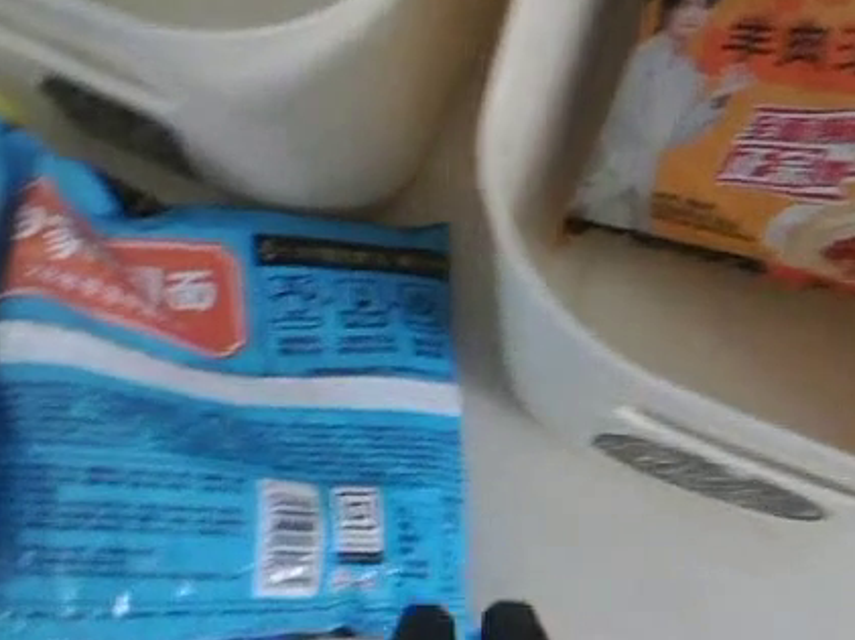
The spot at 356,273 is 4.5 cm above the table.
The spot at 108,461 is 9.1 cm above the table.
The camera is 33.6 cm above the table.
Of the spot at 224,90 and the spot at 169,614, the spot at 224,90 is higher.
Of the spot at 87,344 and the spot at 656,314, the spot at 87,344 is higher.
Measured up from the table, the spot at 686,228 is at 3.9 cm.
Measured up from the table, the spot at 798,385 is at 0.0 cm.
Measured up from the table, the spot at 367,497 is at 6.3 cm.
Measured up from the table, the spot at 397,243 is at 3.4 cm.
